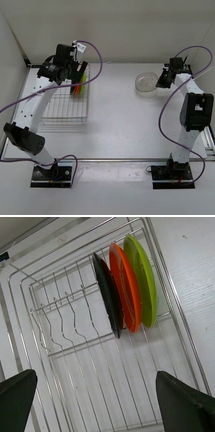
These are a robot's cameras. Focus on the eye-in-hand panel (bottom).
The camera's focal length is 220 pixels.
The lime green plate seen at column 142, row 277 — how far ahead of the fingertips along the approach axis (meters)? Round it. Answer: About 0.19 m
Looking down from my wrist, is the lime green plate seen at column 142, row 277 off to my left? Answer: No
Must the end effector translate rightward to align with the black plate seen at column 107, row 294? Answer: Yes
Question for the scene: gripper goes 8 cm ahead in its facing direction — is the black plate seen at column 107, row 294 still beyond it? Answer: Yes
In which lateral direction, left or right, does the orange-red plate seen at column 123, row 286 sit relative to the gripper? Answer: Right
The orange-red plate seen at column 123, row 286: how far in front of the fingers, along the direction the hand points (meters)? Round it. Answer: About 0.21 m
